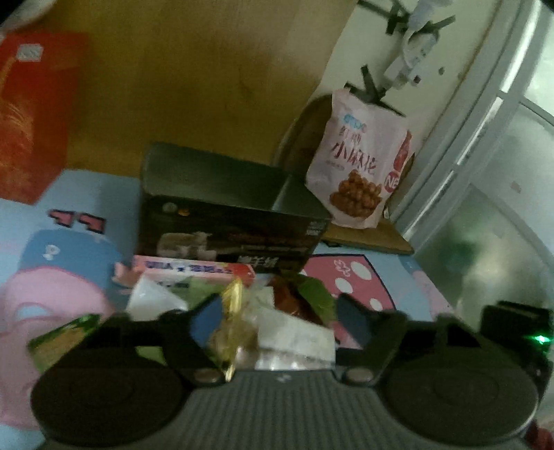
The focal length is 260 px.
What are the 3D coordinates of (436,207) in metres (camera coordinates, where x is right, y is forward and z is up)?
(0.399, 0.588, 0.076)

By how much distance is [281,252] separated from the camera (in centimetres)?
27.7

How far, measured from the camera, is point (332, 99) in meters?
0.379

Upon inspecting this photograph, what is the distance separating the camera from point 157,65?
0.259 m

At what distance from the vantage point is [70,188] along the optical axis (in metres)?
0.237

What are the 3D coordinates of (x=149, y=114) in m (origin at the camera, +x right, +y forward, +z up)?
(-0.193, 0.302, 0.175)

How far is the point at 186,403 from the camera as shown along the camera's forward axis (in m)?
0.048

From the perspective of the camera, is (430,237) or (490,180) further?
(430,237)

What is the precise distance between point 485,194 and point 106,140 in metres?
0.772

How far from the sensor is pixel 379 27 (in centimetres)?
33.2

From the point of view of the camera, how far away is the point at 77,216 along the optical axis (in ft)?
0.703

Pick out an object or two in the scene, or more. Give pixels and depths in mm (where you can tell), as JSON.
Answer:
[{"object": "wooden headboard", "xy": [194, 80], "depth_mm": 297}, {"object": "open black box", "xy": [229, 222], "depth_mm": 228}, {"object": "large pink snack bag", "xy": [360, 166], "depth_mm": 424}, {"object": "pink carton", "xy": [194, 270], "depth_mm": 219}, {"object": "clear bag", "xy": [294, 336]}]

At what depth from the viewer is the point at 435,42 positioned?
0.332 metres

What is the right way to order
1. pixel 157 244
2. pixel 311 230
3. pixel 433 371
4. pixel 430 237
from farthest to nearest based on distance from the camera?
pixel 430 237, pixel 311 230, pixel 157 244, pixel 433 371

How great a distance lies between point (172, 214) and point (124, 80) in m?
0.234

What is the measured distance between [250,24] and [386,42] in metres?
0.267

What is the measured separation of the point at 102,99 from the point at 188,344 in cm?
36.2
